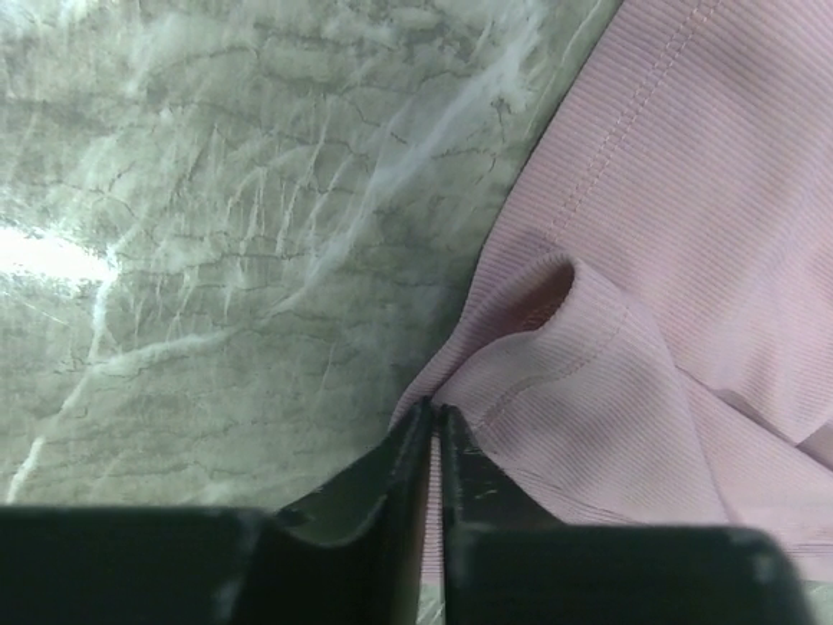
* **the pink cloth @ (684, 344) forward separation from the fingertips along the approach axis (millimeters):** 24
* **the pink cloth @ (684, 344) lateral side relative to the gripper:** right
